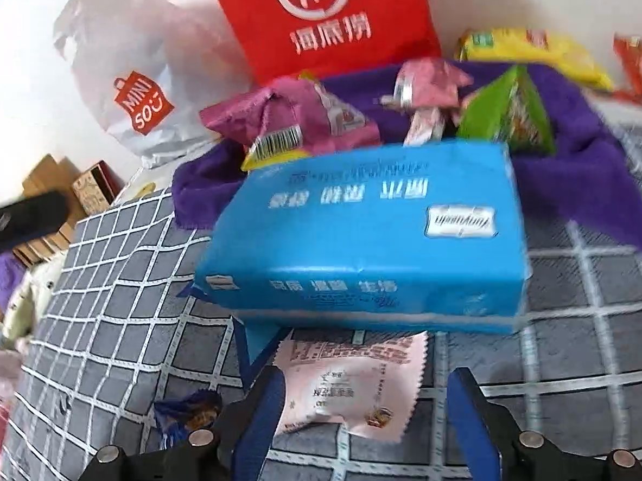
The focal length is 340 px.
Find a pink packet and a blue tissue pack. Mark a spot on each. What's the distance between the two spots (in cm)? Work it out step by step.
Pink packet: at (364, 387), depth ≈ 14.7 cm
Blue tissue pack: at (400, 238), depth ≈ 12.9 cm
Offset in the image plane ≈ 6.6 cm
Depth offset = 14.7 - 12.9 = 1.8 cm
Distance = √(offset in the image plane² + depth offset²) = √(6.6² + 1.8²) = 6.8 cm
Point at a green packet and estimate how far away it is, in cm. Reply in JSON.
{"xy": [506, 110], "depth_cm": 17.5}
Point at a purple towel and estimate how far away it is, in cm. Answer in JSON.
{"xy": [584, 184], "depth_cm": 15.7}
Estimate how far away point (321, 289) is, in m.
0.141
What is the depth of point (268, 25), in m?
0.288
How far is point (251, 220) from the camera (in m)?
0.159
